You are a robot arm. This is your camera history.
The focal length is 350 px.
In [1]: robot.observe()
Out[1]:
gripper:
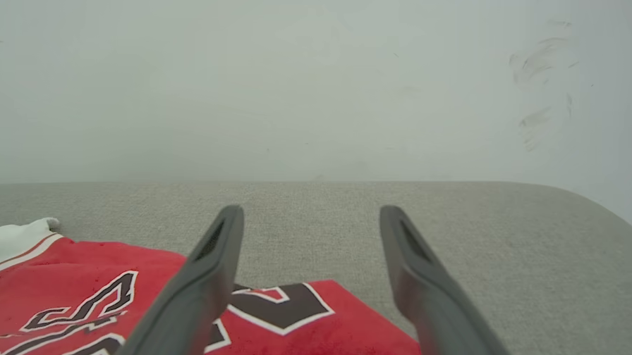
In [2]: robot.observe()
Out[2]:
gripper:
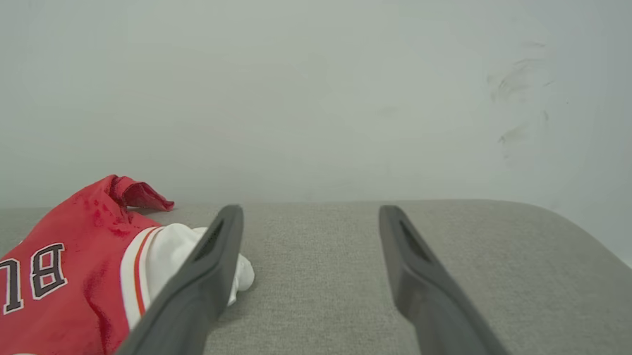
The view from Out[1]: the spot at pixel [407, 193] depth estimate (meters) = 0.394
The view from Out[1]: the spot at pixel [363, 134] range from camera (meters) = 0.587
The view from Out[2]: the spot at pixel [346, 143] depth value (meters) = 0.598
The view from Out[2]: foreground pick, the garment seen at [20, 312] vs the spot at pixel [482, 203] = garment seen at [20, 312]
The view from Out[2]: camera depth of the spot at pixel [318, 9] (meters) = 0.514
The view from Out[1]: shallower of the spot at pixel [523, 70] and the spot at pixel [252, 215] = spot at pixel [252, 215]
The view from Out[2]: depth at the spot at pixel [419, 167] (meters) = 0.620
